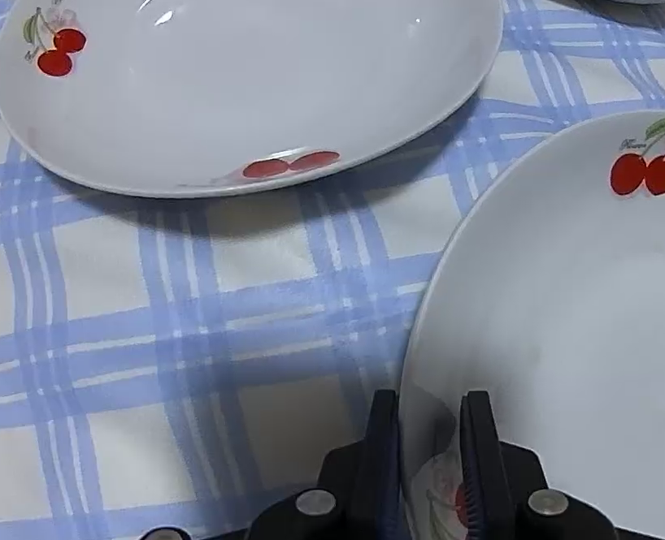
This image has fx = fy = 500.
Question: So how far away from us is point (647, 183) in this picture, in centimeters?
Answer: Point (647, 183) sits about 13.6 centimeters away.

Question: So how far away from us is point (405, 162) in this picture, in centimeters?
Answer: Point (405, 162) sits about 15.8 centimeters away.

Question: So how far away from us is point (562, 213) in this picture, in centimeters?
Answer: Point (562, 213) sits about 13.2 centimeters away.

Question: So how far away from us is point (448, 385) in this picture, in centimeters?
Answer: Point (448, 385) sits about 11.8 centimeters away.

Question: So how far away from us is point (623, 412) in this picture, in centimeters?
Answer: Point (623, 412) sits about 13.0 centimeters away.

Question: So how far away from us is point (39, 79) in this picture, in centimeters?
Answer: Point (39, 79) sits about 15.0 centimeters away.

